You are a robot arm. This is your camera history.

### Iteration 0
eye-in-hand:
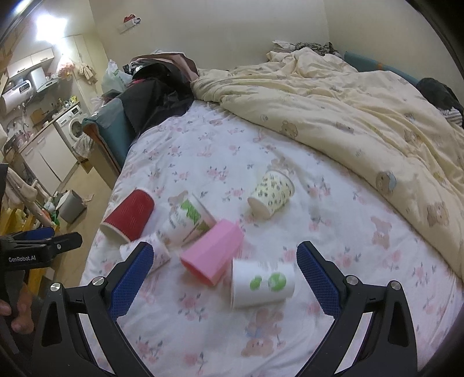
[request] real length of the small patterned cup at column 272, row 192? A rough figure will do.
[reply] approx. 10 cm

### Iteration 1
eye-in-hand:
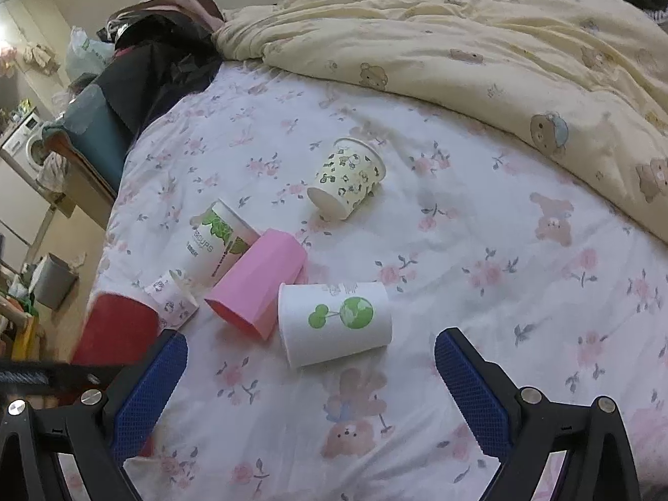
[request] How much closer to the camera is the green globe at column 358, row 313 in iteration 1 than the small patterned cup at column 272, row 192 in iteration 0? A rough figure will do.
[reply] 8 cm

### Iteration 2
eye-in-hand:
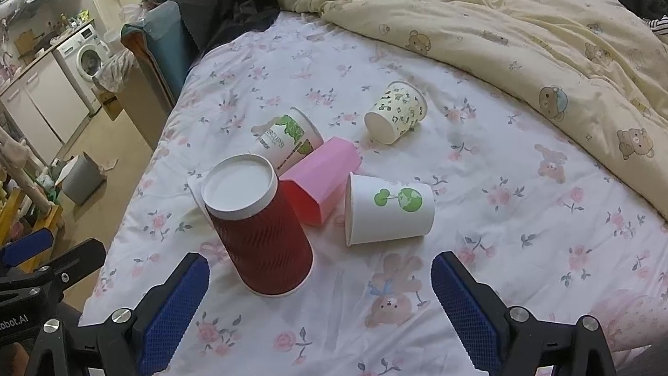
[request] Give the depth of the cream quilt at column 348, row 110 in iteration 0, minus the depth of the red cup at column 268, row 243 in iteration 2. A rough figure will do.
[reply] 19 cm
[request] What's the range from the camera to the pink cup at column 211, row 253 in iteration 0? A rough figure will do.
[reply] approx. 24 cm
